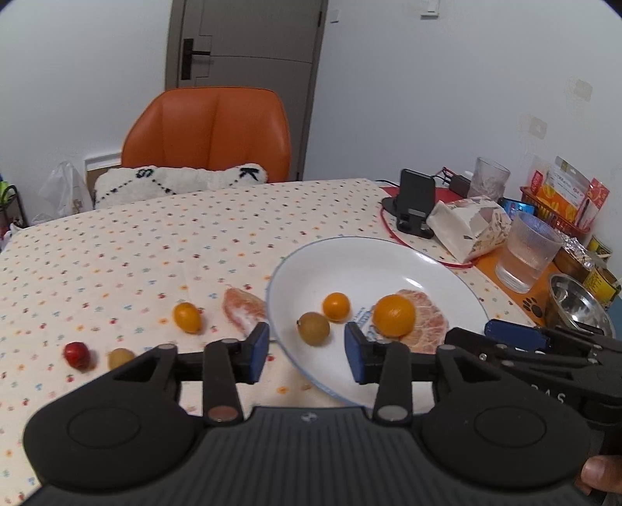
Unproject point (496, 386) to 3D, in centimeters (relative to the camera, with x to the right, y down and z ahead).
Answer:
(5.1, 3.4, 6.1)

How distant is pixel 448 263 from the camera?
1.194ft

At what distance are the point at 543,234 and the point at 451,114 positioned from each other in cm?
70.4

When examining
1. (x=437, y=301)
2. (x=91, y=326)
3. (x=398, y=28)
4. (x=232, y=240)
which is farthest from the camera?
(x=398, y=28)

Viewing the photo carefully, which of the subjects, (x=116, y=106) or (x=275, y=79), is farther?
(x=275, y=79)

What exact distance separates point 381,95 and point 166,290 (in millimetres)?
1235

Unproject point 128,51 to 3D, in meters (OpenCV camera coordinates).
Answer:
(-0.928, -1.069, 0.973)

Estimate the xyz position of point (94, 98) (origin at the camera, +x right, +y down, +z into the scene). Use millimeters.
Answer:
(-1124, -849, 1025)

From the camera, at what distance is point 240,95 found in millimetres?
680

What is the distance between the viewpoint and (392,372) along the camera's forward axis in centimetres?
8.0

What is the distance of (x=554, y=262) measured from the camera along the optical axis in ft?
1.456

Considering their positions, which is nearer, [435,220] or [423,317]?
[423,317]

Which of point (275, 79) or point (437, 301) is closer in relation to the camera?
point (437, 301)

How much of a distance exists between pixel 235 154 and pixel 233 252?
18.79 inches

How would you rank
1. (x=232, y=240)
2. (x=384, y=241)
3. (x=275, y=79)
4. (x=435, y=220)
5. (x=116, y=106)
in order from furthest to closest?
(x=275, y=79)
(x=116, y=106)
(x=435, y=220)
(x=232, y=240)
(x=384, y=241)

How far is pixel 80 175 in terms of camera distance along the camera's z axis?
117.9 centimetres

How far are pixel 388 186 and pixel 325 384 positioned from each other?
502 millimetres

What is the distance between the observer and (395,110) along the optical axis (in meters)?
1.067

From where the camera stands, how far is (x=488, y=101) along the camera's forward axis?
687mm

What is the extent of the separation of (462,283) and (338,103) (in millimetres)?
1434

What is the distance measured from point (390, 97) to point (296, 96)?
0.715 metres

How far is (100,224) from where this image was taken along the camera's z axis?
1.129ft

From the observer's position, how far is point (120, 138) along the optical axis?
4.070ft
